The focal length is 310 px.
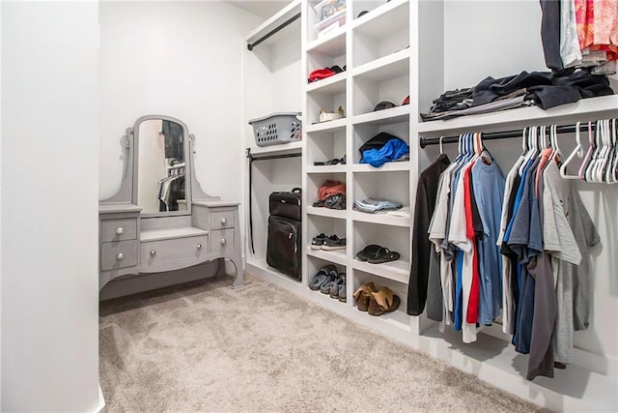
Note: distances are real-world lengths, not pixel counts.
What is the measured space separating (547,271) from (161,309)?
2.40m

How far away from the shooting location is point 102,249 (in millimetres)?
2117

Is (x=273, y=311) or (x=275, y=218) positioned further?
(x=275, y=218)

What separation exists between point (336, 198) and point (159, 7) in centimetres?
235

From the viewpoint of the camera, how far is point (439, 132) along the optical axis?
1.87 meters

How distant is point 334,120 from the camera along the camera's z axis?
2.35 metres

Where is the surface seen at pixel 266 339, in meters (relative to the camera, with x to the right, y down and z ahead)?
(-0.26, 0.81, 1.90)

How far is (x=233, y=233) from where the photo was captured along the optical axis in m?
2.80

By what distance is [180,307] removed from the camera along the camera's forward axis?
241 cm

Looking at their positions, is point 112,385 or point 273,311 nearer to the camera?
point 112,385

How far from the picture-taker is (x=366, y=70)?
2.10 m

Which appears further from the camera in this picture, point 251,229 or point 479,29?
point 251,229

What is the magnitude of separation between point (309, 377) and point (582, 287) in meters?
1.29

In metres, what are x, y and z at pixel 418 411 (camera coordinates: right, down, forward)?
(0.46, 0.86, 1.31)

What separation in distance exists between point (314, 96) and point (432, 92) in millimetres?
1010

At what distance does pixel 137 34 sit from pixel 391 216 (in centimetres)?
263

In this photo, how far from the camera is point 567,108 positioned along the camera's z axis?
131 cm

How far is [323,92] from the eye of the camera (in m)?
2.63

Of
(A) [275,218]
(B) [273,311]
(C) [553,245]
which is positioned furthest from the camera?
(A) [275,218]

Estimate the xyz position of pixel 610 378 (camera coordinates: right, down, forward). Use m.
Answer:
(1.37, 0.78, 1.42)

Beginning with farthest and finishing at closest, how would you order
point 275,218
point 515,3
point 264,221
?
point 264,221
point 275,218
point 515,3

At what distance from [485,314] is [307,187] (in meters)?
1.54

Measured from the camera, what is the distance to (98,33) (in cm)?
112
